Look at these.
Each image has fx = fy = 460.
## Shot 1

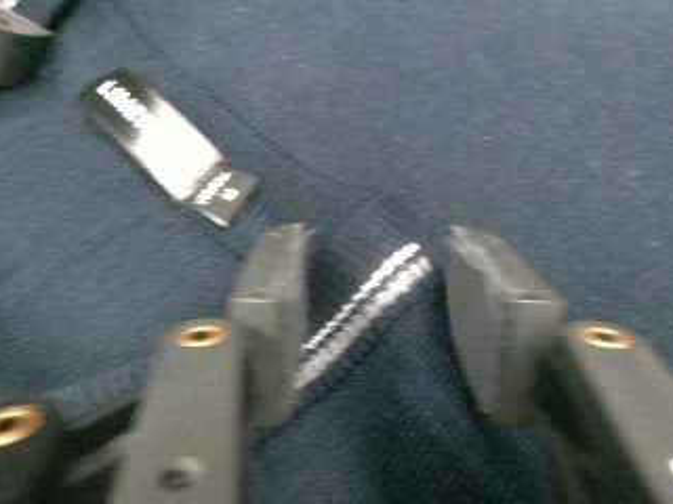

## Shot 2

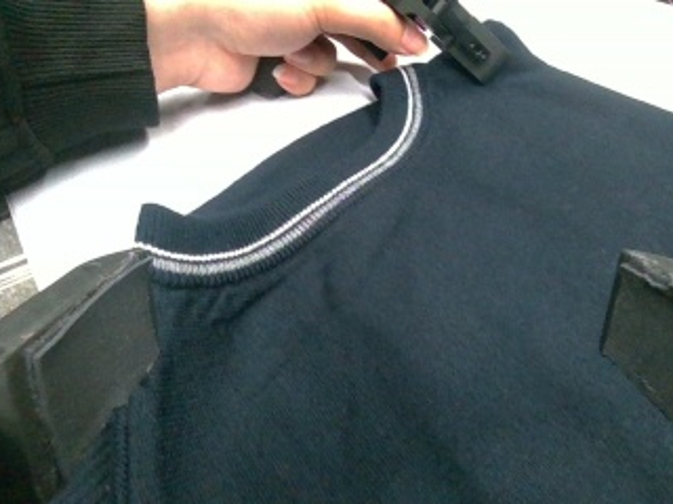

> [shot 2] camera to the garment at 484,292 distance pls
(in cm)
17.0
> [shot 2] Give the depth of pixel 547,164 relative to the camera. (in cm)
22.4
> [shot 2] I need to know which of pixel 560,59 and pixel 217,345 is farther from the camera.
pixel 560,59
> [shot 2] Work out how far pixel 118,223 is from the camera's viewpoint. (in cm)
21.0
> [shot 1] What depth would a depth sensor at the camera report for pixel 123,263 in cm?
9.7
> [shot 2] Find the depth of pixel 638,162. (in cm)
22.3
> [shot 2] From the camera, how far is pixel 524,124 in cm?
24.5
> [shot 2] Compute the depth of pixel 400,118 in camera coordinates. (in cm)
24.5
